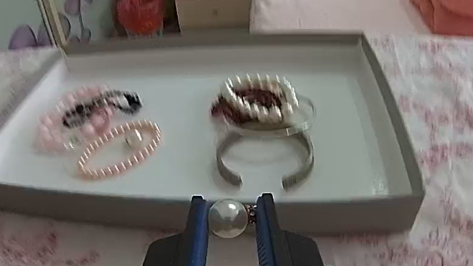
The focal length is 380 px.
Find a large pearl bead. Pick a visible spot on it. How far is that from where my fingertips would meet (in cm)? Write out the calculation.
Where the fingertips would meet: at (235, 216), depth ≈ 12.9 cm
Large pearl bead: at (227, 218), depth ≈ 11.8 cm
Forward = object depth − fingertip depth = 11.8 − 12.9 = -1.1 cm
Right of the fingertips ≈ -0.2 cm
Down from the fingertips ≈ -0.2 cm
Distance = √(forward² + right² + down²) = √((-1.1)² + (-0.2)² + (-0.2)²) = 1.1 cm
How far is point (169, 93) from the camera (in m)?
0.343
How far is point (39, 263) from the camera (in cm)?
20.4
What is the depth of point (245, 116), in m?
0.291
